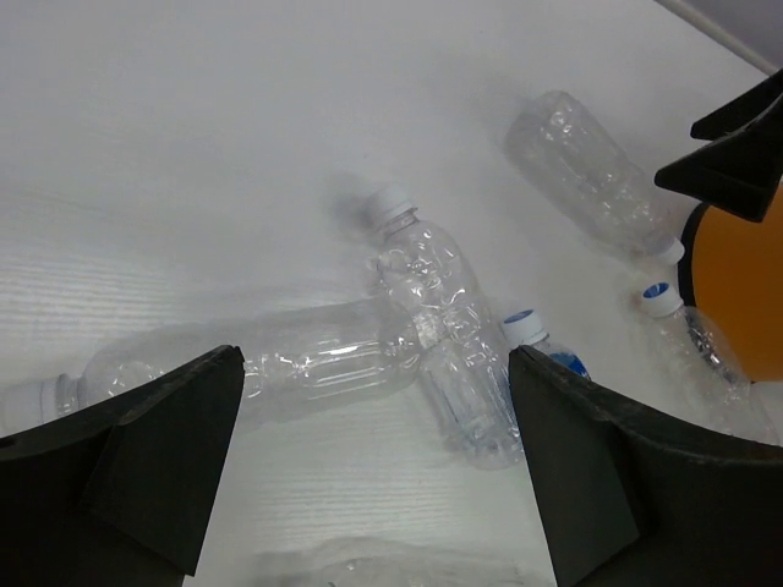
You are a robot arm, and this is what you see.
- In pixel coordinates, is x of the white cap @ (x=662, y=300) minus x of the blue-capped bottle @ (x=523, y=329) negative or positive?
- Positive.
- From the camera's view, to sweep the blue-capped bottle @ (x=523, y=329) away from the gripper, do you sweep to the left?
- No.
